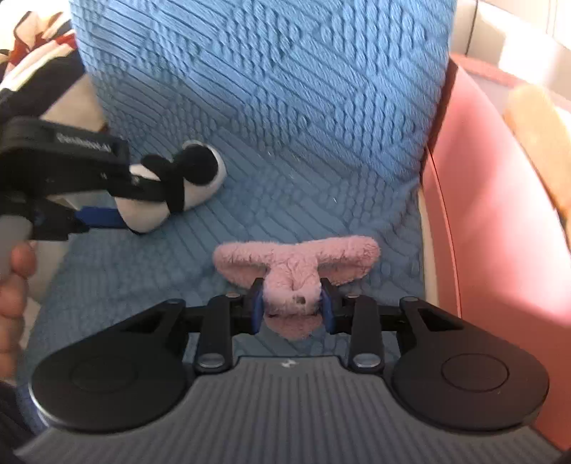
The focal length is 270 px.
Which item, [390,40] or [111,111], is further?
[111,111]

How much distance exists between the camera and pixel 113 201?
0.756 feet

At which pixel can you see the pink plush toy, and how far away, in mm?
[293,282], 126 mm

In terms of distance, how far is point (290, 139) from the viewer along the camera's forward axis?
0.685ft

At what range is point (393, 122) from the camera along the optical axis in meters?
0.175

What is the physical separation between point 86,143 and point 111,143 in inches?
0.67

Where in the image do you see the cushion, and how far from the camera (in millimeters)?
(286, 107), 194 millimeters

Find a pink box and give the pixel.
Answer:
(493,221)

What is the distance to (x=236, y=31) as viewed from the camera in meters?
0.155

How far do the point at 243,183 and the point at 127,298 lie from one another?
12.8 cm

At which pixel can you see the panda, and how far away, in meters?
(193, 189), 0.191 meters

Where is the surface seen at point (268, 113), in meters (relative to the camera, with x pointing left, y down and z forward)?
(0.020, -0.096, 0.202)

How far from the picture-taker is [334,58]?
154mm

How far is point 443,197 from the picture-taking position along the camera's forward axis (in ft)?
0.632

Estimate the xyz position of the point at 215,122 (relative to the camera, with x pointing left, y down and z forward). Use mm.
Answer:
(71, -98, 220)

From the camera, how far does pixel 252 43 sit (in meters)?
0.160

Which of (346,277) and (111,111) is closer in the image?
(346,277)

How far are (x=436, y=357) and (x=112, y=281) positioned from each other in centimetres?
21.7

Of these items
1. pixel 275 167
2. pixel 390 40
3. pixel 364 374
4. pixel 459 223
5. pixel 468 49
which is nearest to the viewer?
pixel 364 374

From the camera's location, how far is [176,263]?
0.571 ft

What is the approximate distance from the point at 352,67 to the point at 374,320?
162mm
